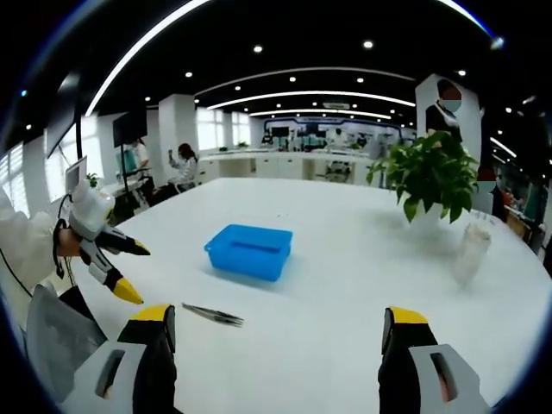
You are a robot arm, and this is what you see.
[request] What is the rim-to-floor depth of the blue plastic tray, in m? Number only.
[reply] 0.049
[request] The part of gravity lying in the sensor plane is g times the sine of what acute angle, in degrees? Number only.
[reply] 69
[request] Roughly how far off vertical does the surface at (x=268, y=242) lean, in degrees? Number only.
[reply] 12
